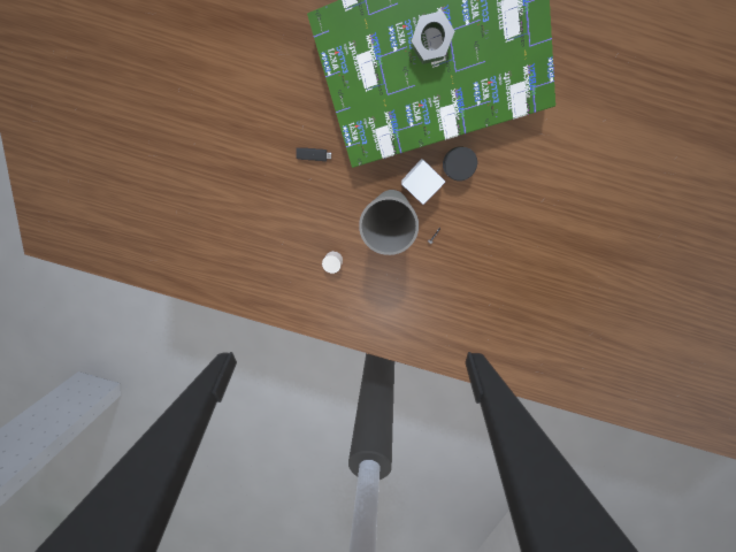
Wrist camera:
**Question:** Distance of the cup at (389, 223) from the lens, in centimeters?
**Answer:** ~44.5 cm

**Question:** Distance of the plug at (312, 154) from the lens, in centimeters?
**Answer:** ~42.7 cm

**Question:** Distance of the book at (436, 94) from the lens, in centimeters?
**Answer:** ~36.6 cm

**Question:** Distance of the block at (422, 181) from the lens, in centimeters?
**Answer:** ~39.8 cm

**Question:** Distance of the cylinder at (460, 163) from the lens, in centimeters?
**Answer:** ~40.0 cm

